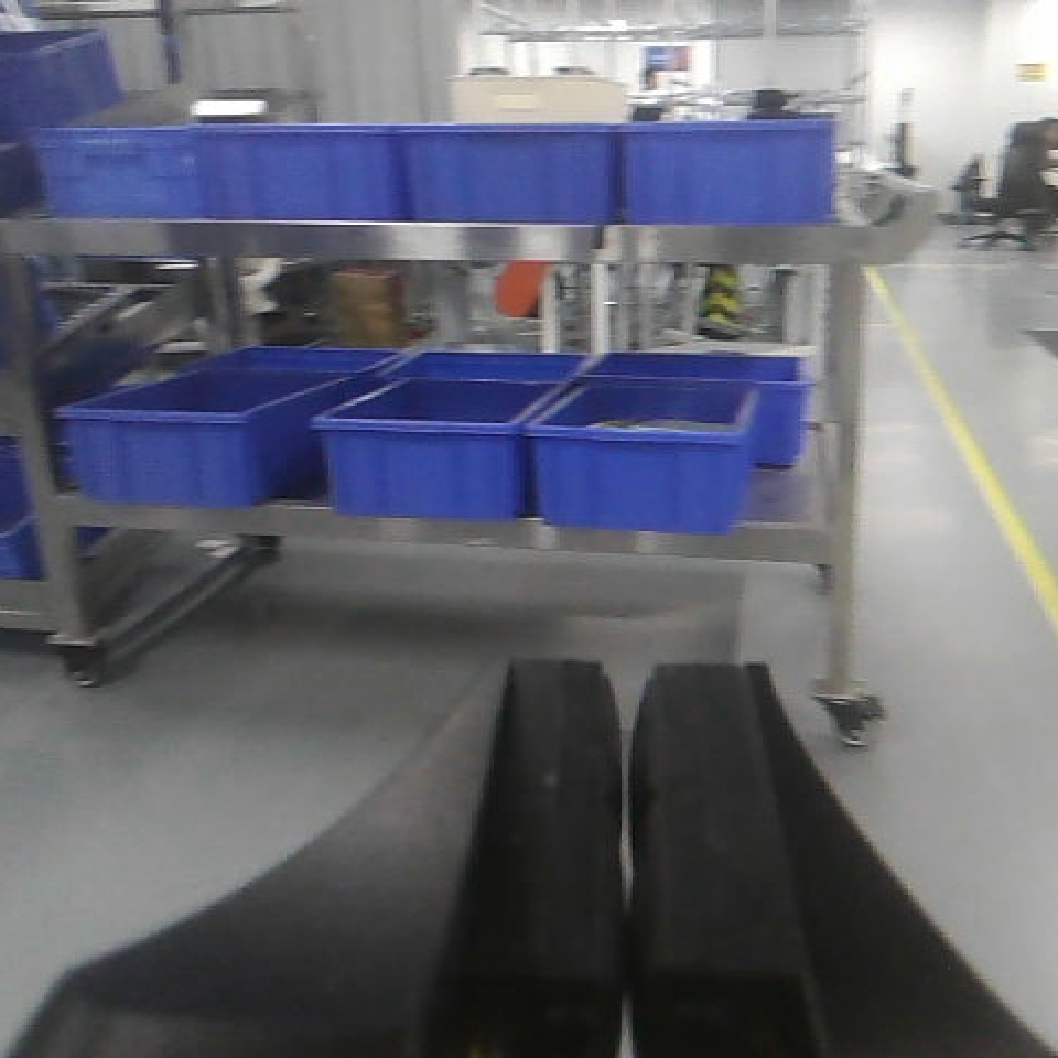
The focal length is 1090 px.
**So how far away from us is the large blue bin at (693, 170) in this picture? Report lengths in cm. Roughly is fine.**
171 cm

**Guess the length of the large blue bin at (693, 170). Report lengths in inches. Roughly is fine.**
12 in

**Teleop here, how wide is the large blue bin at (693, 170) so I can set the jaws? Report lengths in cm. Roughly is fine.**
15 cm

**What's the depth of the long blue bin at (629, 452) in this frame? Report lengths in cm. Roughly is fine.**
172 cm

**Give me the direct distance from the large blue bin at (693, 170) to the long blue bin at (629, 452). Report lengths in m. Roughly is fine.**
0.45 m

